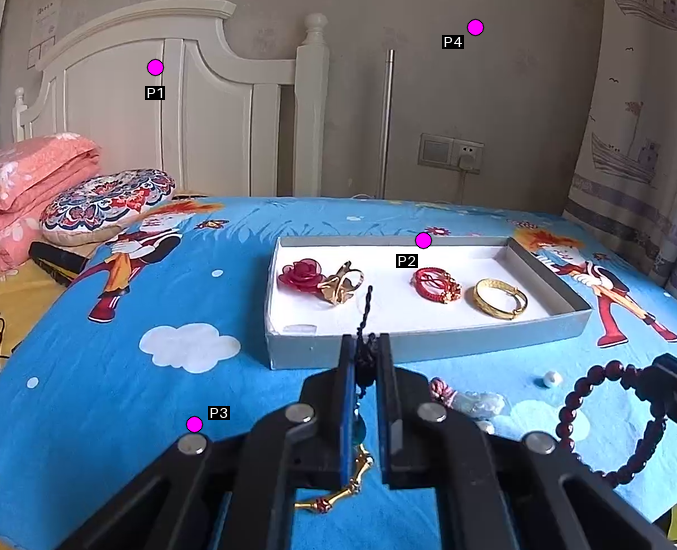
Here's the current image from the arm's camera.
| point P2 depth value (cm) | 39.6 |
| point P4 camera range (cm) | 69.2 |
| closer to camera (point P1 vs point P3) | point P3 |
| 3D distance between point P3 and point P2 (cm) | 30.9 |
